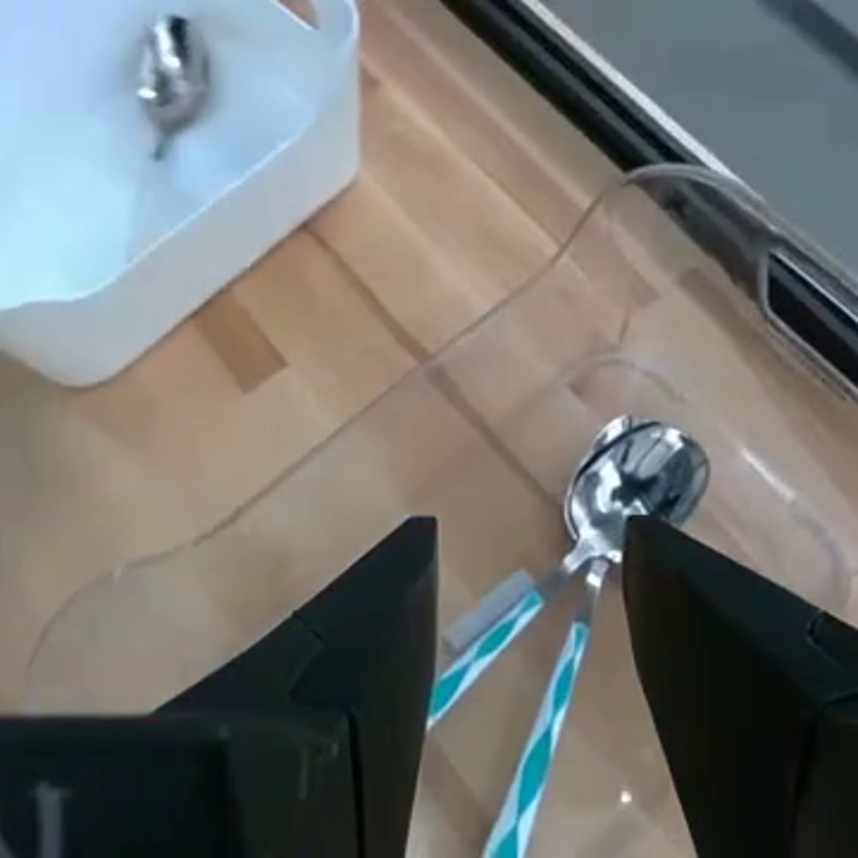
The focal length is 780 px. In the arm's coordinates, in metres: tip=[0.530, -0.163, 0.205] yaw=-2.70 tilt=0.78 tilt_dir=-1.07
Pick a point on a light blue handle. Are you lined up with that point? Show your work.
Light blue handle: pixel (461, 675)
Spot straight below the gripper: (529, 688)
Offset right in the picture ≈ -0.026 m
Offset up in the picture ≈ 0.003 m
Picture right, in the arm's axes = (cos(yaw), sin(yaw)) = (cos(-2.70), sin(-2.70)) = (-0.904, -0.427)
Picture up, in the arm's axes = (-sin(yaw), cos(yaw)) = (0.427, -0.904)
Move = offset right · picture right + offset up · picture up = -0.026 · (-0.904, -0.427) + 0.003 · (0.427, -0.904) = (0.025, 0.008) m
Goal = tip + move = (0.530, -0.163) + (0.025, 0.008) = (0.555, -0.155) m
Length of the move = √(0.025² + 0.008²) = 0.026 m
Lined up (within 0.02 m)? 0.026 ≥ 0.02, so no
